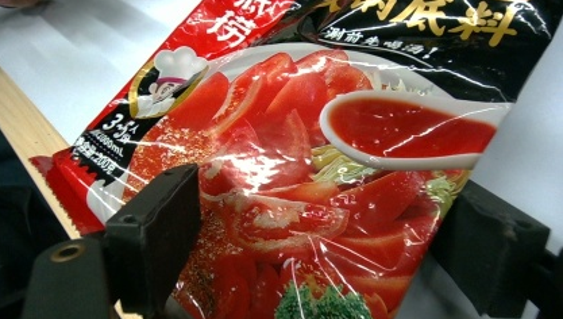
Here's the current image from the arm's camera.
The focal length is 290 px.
The camera sees pixel (x=197, y=70) at a depth of 119 mm.
In camera coordinates, pixel (x=34, y=77) has a depth of 225 mm.
The vector from pixel (x=197, y=70) to pixel (x=297, y=79) has a length of 49 mm.
Between pixel (x=512, y=133) and pixel (x=309, y=139), the one more in the foreground is pixel (x=309, y=139).
As far as I can tell, pixel (x=297, y=79) is 91 mm from the camera.
